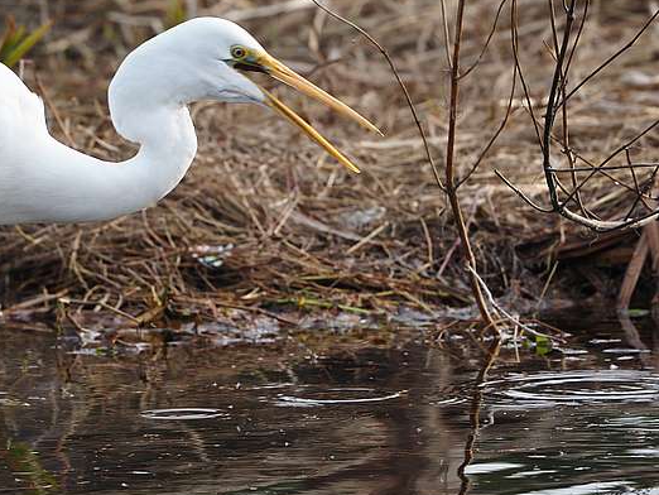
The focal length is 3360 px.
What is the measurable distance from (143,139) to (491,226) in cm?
421

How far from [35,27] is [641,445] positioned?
42.8 feet

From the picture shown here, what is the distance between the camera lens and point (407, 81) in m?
19.8

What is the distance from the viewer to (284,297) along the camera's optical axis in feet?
47.5

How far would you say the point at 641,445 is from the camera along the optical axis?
994 centimetres

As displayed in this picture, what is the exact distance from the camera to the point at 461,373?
12178 millimetres

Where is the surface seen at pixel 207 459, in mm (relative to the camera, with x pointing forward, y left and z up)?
(10008, 363, -629)

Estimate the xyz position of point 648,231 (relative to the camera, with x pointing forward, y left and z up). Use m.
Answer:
(14.38, -1.37, 0.07)

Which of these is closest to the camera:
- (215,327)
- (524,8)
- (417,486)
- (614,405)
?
(417,486)

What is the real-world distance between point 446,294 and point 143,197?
3.35 metres

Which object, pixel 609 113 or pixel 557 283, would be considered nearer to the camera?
pixel 557 283

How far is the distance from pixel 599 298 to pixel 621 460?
531cm

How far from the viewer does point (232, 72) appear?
11271mm

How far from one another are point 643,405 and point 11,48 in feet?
20.5

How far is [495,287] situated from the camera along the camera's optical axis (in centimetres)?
1489

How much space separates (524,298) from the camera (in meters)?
14.7

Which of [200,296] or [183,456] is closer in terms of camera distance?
[183,456]

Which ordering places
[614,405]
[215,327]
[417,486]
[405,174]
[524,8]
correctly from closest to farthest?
1. [417,486]
2. [614,405]
3. [215,327]
4. [405,174]
5. [524,8]

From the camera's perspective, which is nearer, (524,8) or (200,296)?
(200,296)

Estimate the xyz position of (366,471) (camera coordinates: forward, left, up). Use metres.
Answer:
(9.62, -0.11, -0.64)

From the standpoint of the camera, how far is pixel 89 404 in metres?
11.5

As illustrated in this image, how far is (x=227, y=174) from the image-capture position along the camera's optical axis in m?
16.1

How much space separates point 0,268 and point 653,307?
124 inches
